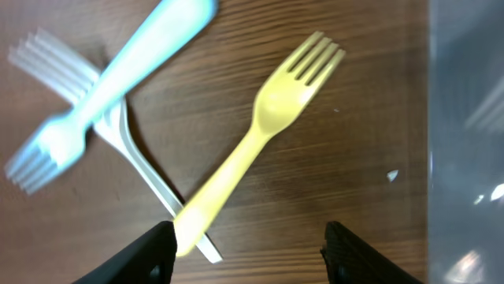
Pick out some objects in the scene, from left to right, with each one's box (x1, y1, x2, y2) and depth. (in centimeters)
light blue plastic fork: [6, 0, 217, 194], 15.7 cm
silver metal fork: [8, 29, 222, 263], 14.0 cm
yellow plastic fork: [174, 32, 345, 256], 13.6 cm

